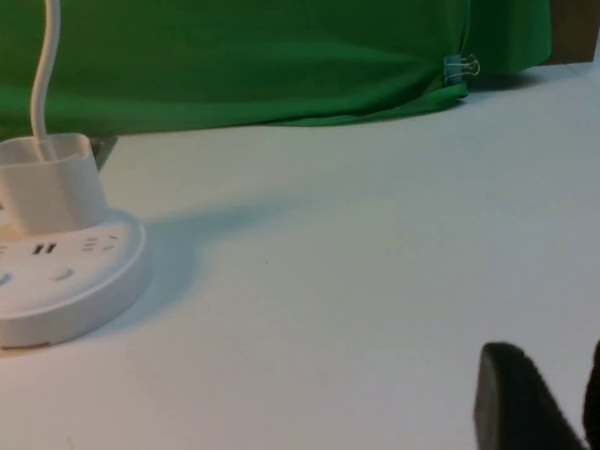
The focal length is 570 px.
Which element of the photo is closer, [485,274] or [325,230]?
[485,274]

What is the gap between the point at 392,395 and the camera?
30.5 cm

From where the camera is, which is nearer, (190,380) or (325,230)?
(190,380)

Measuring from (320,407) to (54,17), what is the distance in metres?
0.30

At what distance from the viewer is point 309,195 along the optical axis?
0.50 m

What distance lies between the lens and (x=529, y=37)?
25.14 inches

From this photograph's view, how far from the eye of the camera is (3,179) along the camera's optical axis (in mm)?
396

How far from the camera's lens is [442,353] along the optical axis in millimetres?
328

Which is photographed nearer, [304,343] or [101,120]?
[304,343]

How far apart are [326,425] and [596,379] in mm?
199

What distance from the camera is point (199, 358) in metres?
0.34

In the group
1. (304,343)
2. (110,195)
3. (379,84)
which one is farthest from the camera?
(379,84)

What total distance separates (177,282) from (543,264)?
0.26 m

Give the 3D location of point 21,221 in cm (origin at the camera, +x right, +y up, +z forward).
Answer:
(-19.6, 0.2, 41.4)

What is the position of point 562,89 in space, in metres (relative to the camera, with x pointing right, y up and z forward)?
(0.311, 0.162, 0.660)

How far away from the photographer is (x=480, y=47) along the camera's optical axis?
649mm

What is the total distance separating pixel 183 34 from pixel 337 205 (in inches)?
10.16

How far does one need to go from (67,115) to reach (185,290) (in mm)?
320

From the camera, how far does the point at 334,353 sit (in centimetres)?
33.6

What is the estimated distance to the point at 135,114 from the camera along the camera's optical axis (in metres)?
0.63

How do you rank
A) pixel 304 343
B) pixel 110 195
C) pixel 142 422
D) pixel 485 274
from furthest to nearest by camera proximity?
pixel 110 195
pixel 485 274
pixel 304 343
pixel 142 422

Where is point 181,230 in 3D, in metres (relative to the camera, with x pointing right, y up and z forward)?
(-0.095, -0.005, 0.465)

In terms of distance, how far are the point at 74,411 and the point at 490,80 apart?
59.8cm
